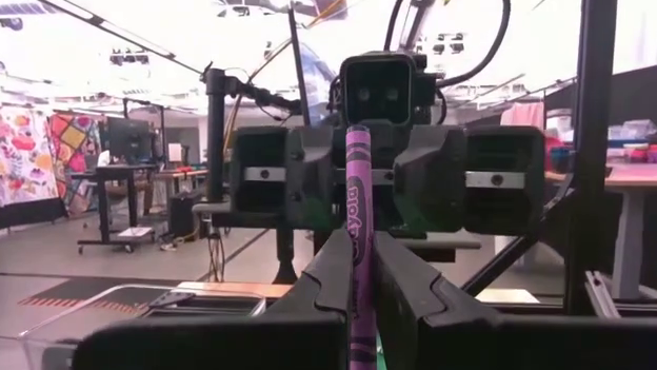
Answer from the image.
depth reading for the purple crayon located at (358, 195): 0.11 meters
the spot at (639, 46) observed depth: 2.74 meters
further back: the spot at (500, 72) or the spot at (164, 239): the spot at (500, 72)
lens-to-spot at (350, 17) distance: 3.63 meters
